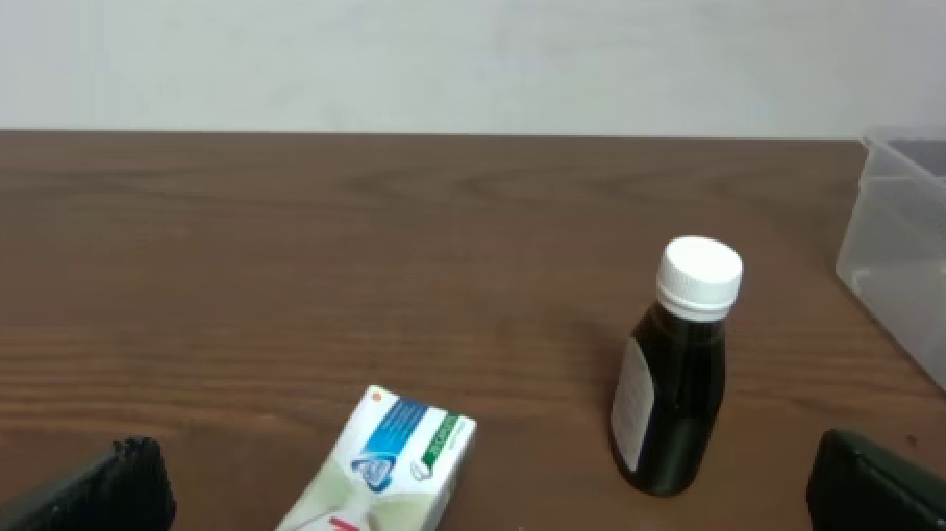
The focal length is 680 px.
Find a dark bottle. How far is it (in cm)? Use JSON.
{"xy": [669, 384], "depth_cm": 26.7}
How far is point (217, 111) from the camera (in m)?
0.603
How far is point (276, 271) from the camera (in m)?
0.433
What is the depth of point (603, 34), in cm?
58.5
